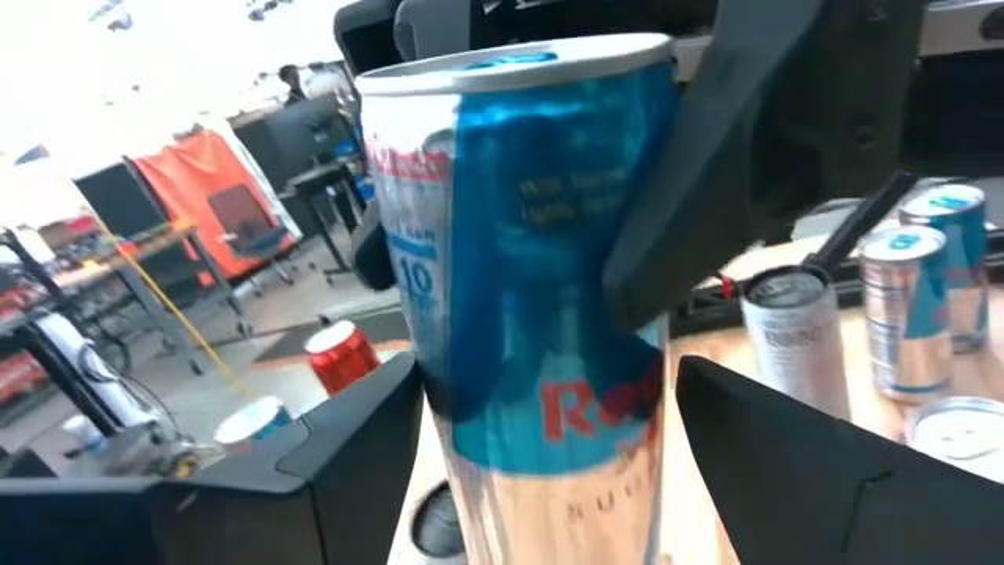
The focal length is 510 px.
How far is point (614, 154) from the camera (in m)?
0.072
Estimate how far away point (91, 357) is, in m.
2.889
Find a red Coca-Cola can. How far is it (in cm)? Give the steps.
Position in the image: (342, 358)
Endpoints: (315, 371), (366, 337)
Apparent size = sqrt((366 - 315)**2 + (371 - 337)**2) = 61 px
Actual size ~ 6.2 cm
Depth = focal length * actual size / apparent size = 510 * 6.2 / 61 = 51.8 cm
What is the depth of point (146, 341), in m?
4.483
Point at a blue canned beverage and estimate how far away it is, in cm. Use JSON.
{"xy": [513, 131], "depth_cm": 6.7}
